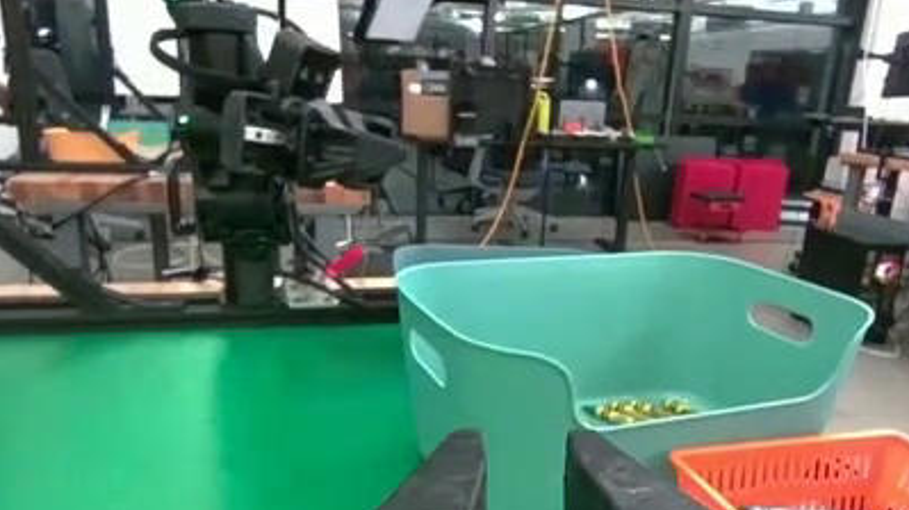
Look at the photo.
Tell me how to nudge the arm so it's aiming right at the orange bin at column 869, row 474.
right 221 millimeters, down 163 millimeters

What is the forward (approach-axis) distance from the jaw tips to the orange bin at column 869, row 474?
roughly 278 millimeters

